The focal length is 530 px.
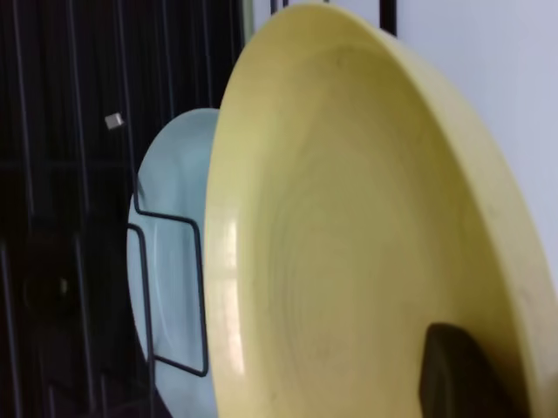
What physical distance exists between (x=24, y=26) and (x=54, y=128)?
0.187ft

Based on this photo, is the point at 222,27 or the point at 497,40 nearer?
the point at 497,40

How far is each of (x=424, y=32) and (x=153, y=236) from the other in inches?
7.61

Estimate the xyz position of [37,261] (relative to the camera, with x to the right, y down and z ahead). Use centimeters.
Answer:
(-13.0, 2.1, 29.9)

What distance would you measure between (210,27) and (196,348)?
0.218 m

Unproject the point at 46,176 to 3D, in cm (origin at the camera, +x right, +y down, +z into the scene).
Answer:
(-12.6, -2.7, 30.2)

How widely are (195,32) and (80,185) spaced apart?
13.4 centimetres

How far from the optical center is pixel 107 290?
0.325m

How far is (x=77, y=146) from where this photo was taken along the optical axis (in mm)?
313

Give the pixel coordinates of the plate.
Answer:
[349,227]

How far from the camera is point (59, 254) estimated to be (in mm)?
307

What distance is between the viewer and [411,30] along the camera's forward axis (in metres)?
0.302

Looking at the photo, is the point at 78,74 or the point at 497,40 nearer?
the point at 497,40

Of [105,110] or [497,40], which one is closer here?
[497,40]

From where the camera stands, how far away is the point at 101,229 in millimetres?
322

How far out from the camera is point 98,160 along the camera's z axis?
32.1 cm

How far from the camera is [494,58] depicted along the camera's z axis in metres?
0.261

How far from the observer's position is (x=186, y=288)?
31.7cm
